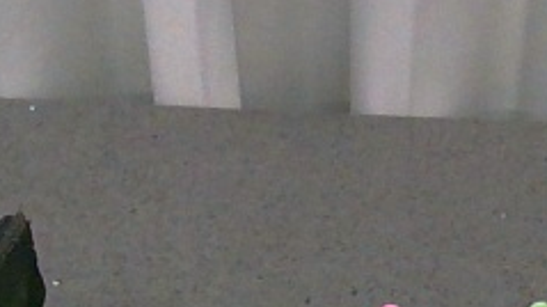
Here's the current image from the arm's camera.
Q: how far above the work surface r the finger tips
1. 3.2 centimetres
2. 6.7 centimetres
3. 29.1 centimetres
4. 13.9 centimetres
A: 3
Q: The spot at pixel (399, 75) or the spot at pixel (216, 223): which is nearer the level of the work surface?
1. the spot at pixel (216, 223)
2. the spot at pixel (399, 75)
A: 1
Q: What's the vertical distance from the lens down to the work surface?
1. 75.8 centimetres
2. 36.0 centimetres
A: 2
